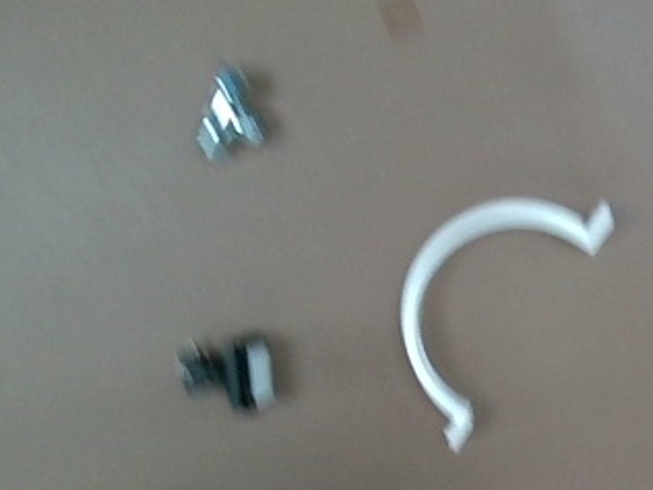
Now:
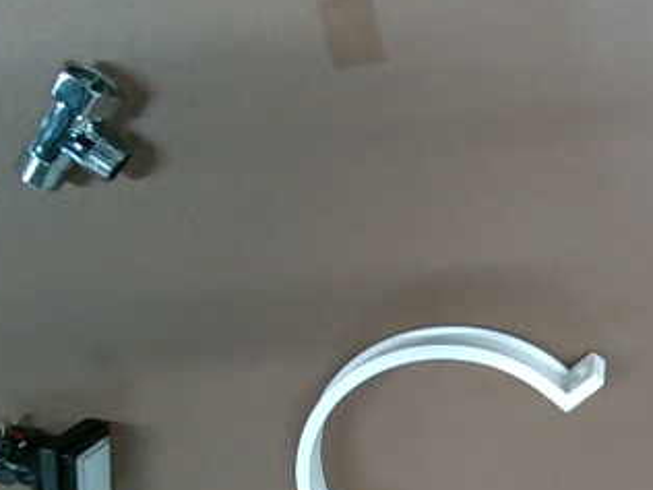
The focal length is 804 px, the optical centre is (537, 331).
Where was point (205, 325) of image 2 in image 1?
[325, 237]
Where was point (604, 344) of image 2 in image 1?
[608, 197]
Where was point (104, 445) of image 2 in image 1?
[262, 346]
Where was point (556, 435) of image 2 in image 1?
[590, 277]
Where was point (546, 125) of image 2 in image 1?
[534, 42]
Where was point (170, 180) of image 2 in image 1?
[291, 134]
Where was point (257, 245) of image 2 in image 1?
[354, 169]
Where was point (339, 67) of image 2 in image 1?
[392, 32]
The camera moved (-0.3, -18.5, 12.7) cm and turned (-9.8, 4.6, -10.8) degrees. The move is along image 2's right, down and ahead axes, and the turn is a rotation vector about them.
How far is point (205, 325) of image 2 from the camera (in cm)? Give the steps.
Match in image 1: (325, 237)
Lens distortion: small
Corrected for the turn = (325, 237) rotated by (9.8, -4.6, 10.8) degrees = (281, 42)
Shift in y = 42 − 325 = -283 px
Pixels from centre = 42 − 331 = -289 px
Depth = (focal length × move down − pixels from centre × move ahead) / shift = (804 × (-18.5) − (-289) × 12.7) / (-283) = (-14874 − (-3670.3)) / (-283) = -11203.7 / (-283) = 39.6 cm
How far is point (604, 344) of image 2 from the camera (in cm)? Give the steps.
Match in image 1: (608, 197)
Lens distortion: small
Corrected for the turn = (608, 197) rotated by (9.8, -4.6, 10.8) degrees = (583, 62)
Shift in y = 62 − 344 = -282 px
Pixels from centre = 62 − 331 = -269 px
Depth = (focal length × move down − pixels from centre × move ahead) / shift = (804 × (-18.5) − (-269) × 12.7) / (-282) = (-14874 − (-3416.3)) / (-282) = -11457.7 / (-282) = 40.6 cm
